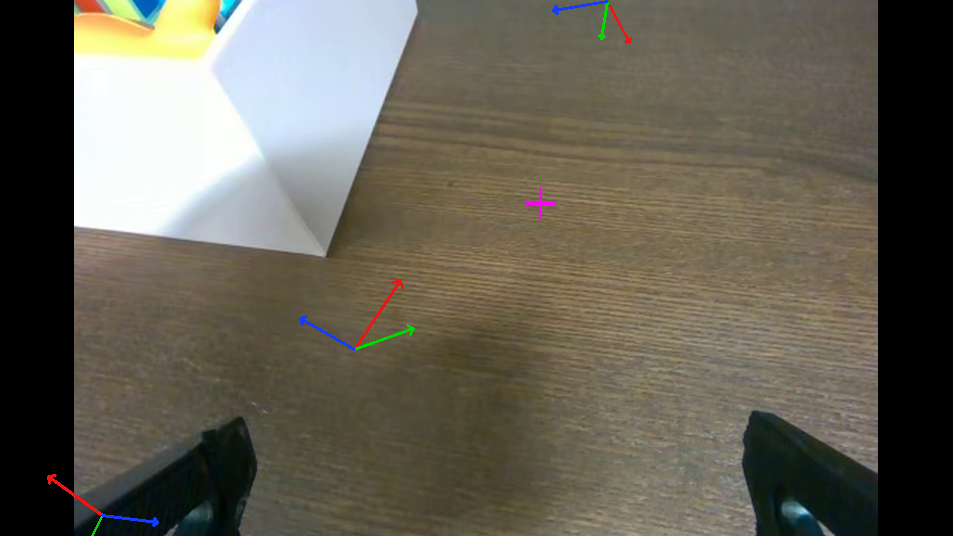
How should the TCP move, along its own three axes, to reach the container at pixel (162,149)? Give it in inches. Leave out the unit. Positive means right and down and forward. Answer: (-4.6, -1.5, 4.0)
